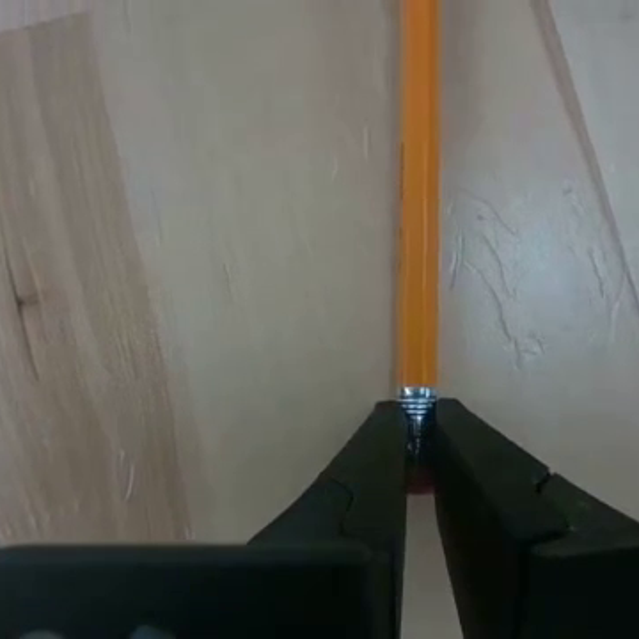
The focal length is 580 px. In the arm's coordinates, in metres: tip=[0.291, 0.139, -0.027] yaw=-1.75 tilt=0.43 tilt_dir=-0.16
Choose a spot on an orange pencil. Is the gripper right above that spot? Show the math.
Orange pencil: pixel (418, 304)
Spot straight below the gripper: (418, 422)
Gap right in the image ≈ -0.001 m
Gap up in the image ≈ 0.021 m
Image right, in the arm's axes = (cos(yaw), sin(yaw)) = (cos(-1.75), sin(-1.75)) = (-0.178, -0.984)
Image up, in the arm's axes = (-sin(yaw), cos(yaw)) = (0.984, -0.178)
Move = gap right × image right + gap up × image up = -0.001 × (-0.178, -0.984) + 0.021 × (0.984, -0.178) = (0.021, -0.003) m
Target = tip + move = (0.291, 0.139) + (0.021, -0.003) = (0.312, 0.136) m
Length of the move = √(0.021² + (-0.003)²) = 0.021 m
Lined up (within 0.02 m)? 0.021 ≥ 0.02, so no
